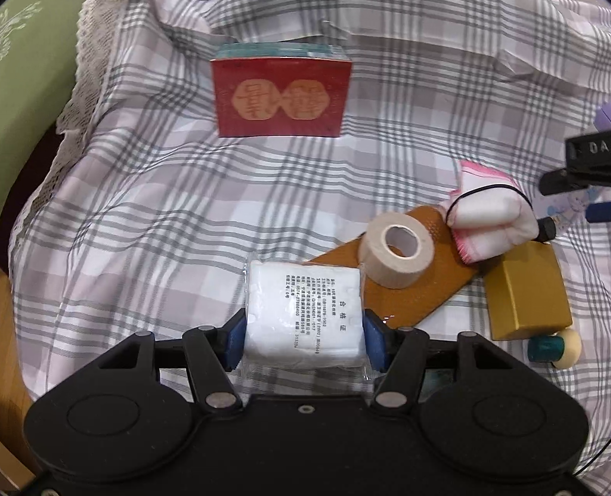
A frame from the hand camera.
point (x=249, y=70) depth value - 23.8 cm
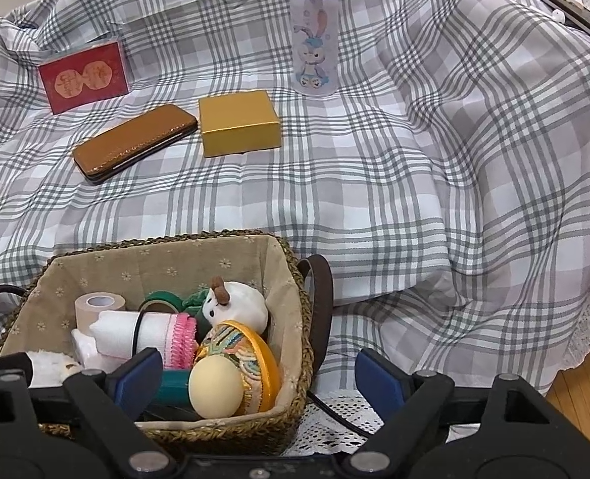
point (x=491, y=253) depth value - 30.9 cm
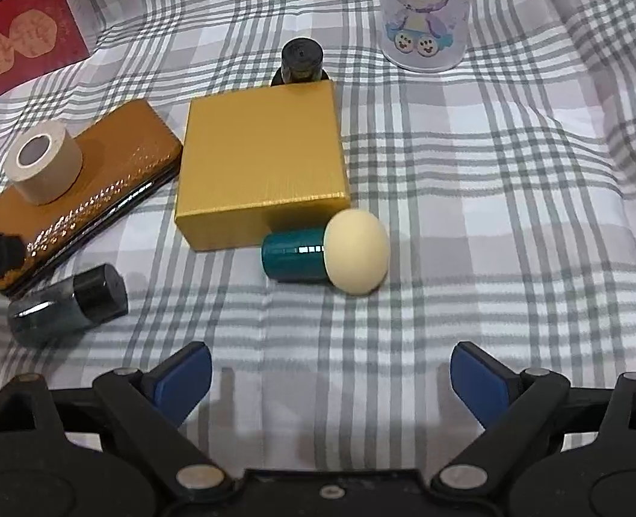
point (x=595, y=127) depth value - 23.7 cm
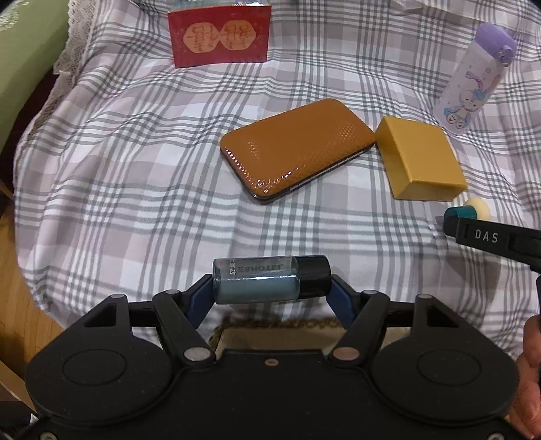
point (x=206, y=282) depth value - 12.7 cm
